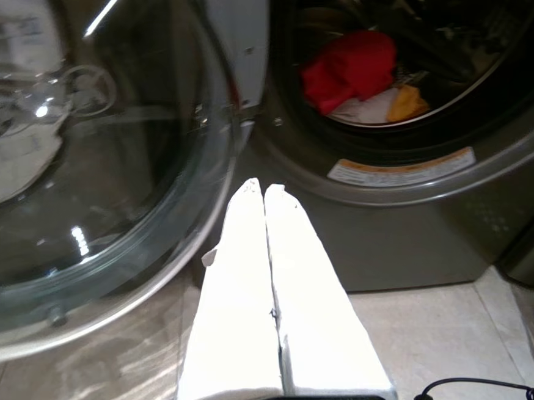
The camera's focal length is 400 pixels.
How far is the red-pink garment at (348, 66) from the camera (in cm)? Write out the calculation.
Real size: about 11.3 cm
Endpoints: (338, 38), (360, 99)
Apparent size = sqrt((360 - 338)^2 + (99 - 38)^2) = 65 px
Depth = focal length * real size / apparent size = 400 * 11.3 / 65 = 69.5 cm
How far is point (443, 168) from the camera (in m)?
0.660
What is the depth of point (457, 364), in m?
0.780
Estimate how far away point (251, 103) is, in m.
0.465
